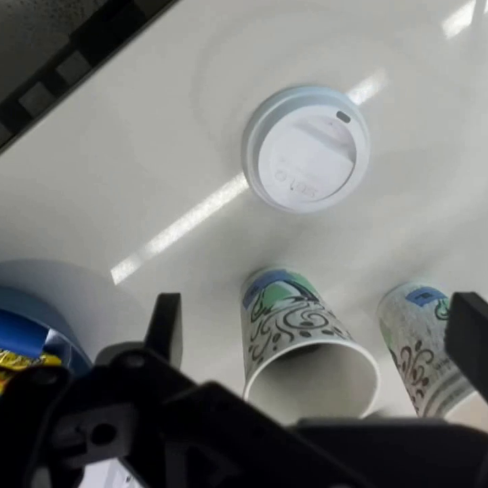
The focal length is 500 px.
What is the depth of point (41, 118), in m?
0.328
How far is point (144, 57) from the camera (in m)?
0.314
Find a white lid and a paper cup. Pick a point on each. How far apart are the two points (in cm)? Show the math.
White lid: at (306, 133), depth ≈ 33.1 cm
Paper cup: at (312, 378), depth ≈ 36.2 cm
Difference in the image plane ≈ 17.2 cm
Depth difference = 36.2 - 33.1 = 3.1 cm
Straight-line distance = √(difference in the image plane² + depth difference²) = √(17.2² + 3.1²) = 17.5 cm
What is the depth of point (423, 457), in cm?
8.7
